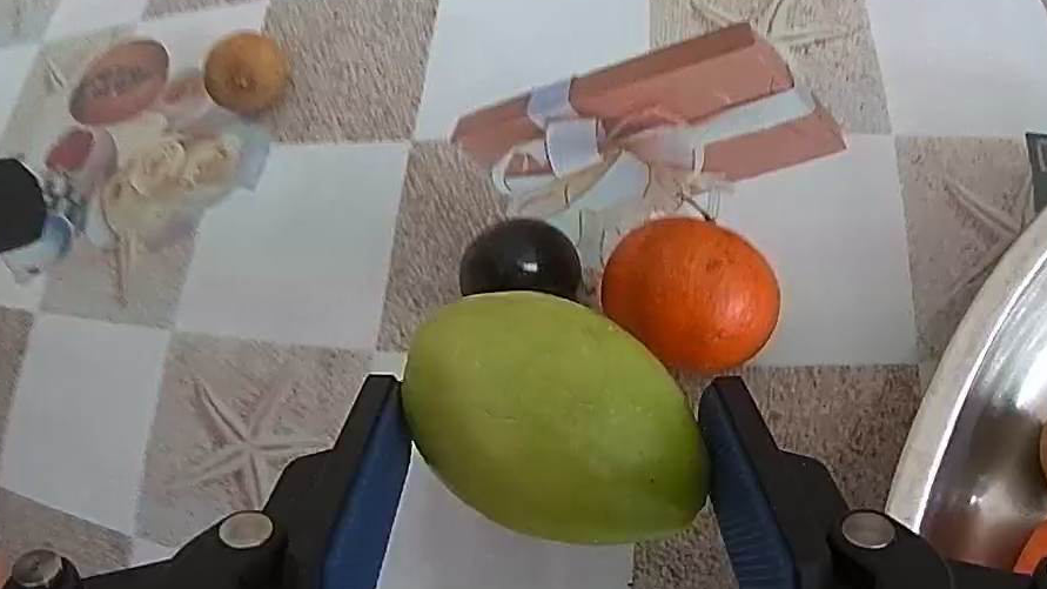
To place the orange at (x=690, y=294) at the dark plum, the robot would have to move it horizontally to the left in the image.
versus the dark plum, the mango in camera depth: closer
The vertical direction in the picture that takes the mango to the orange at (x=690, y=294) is up.
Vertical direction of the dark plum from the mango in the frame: up
